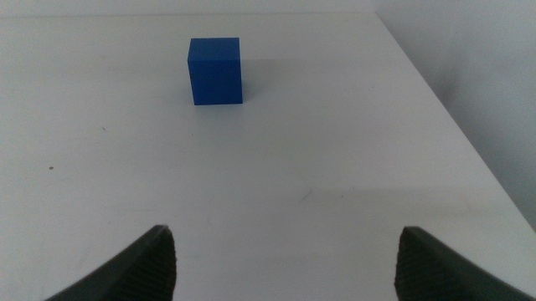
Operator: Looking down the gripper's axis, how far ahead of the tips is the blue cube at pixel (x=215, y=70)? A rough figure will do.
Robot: ~27 centimeters
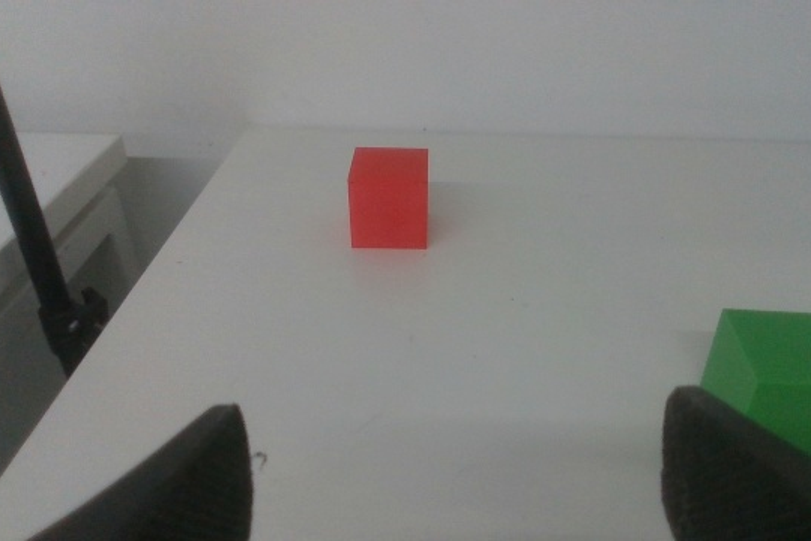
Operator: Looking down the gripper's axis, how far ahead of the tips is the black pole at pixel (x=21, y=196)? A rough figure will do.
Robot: ~31 centimeters
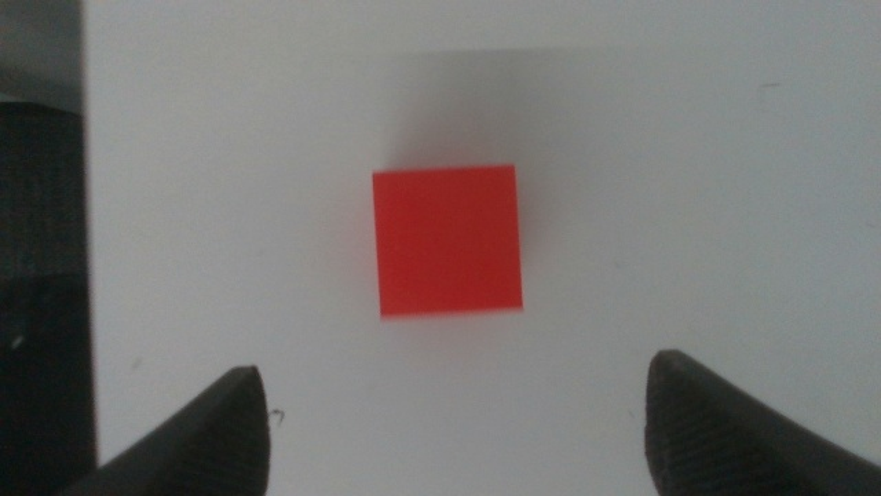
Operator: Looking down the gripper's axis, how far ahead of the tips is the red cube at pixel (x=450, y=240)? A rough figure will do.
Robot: ~9 centimeters
